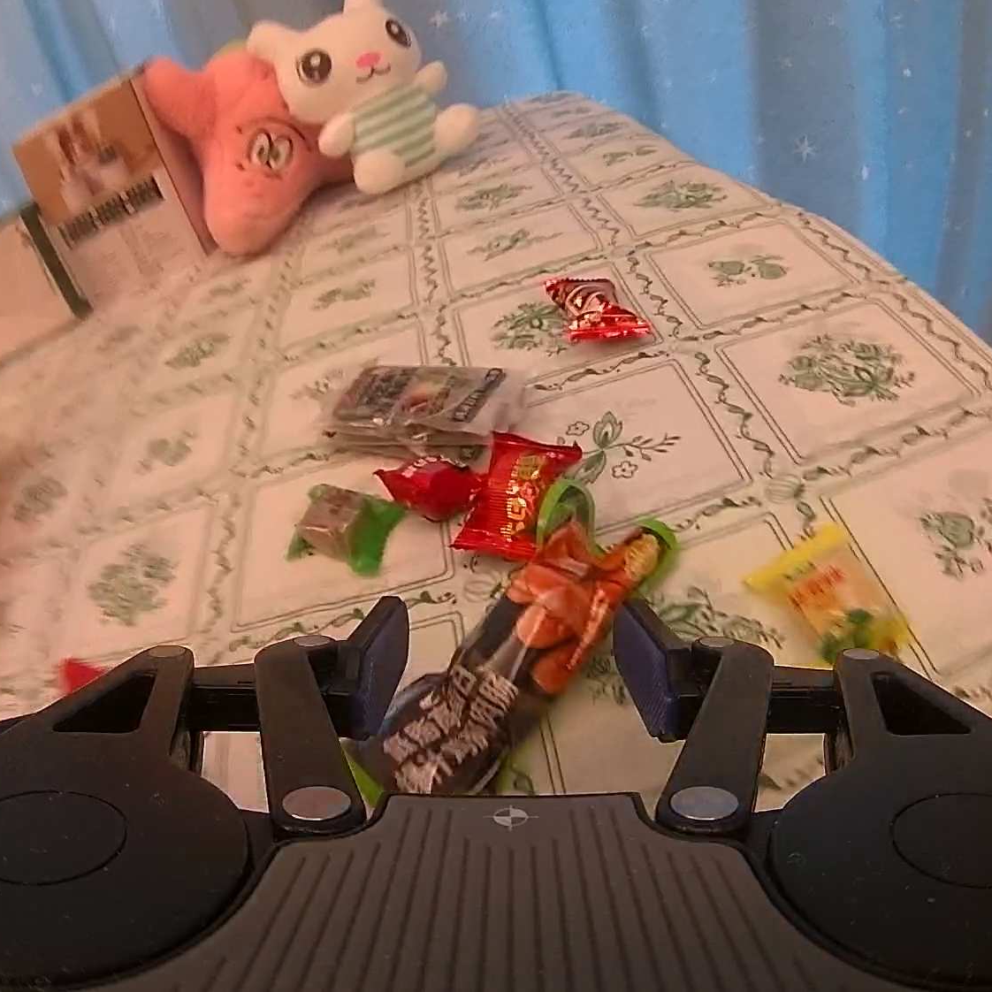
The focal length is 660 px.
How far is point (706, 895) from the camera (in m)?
0.044
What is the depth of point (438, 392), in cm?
25.0
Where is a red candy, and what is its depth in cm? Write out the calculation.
Location: (434, 486)
Opposite edges: (412, 509), (439, 458)
Size in pixels = sqrt((439 - 412)^2 + (509 - 458)^2) = 58 px
Physical size: about 1.9 cm
Depth = focal length * physical size / size in pixels = 660 * 1.9 / 58 = 21.6 cm
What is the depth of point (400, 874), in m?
0.048
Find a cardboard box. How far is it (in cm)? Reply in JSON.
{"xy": [115, 183], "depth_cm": 45.8}
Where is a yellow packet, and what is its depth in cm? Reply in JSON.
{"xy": [818, 578], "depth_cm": 16.2}
